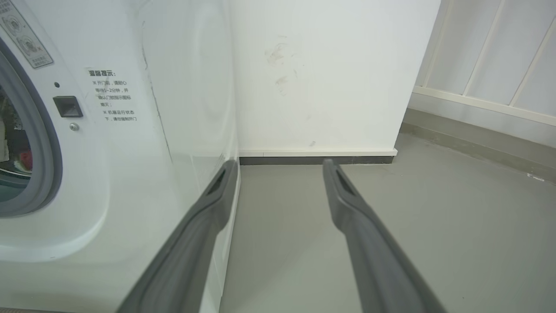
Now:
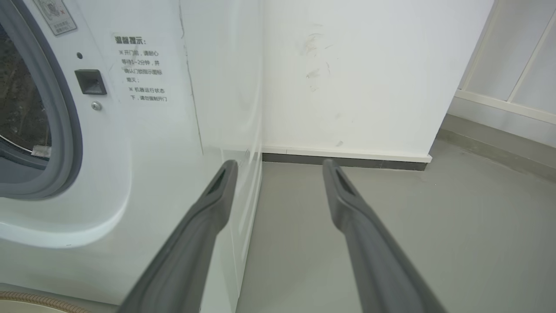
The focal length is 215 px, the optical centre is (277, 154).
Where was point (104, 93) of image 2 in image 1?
[81, 115]
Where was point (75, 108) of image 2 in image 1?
[53, 129]
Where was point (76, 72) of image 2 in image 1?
[54, 98]
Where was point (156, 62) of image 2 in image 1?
[125, 90]
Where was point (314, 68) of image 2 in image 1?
[283, 75]
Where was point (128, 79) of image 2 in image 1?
[102, 104]
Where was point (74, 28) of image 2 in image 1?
[51, 62]
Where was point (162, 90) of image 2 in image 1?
[132, 112]
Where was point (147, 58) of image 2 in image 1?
[118, 87]
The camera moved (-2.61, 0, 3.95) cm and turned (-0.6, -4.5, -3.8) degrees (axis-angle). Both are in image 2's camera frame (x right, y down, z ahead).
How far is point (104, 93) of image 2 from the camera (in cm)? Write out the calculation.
Match in image 1: (81, 115)
Lens distortion: too large to triangulate
Estimated depth ≈ 18.9 cm
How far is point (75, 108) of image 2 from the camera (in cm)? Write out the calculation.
Match in image 1: (53, 129)
Lens distortion: too large to triangulate
Estimated depth ≈ 20.5 cm
